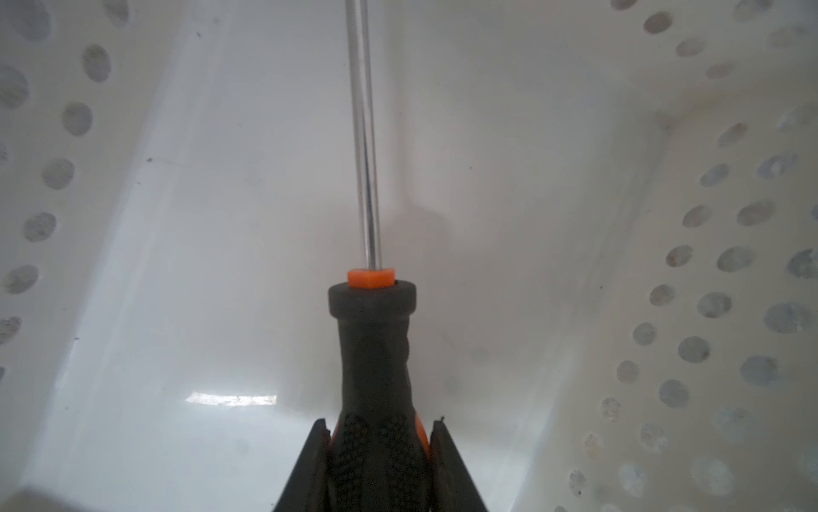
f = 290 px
| the white perforated plastic bin @ (597, 137) distance (gripper tips) | 12.3 centimetres |
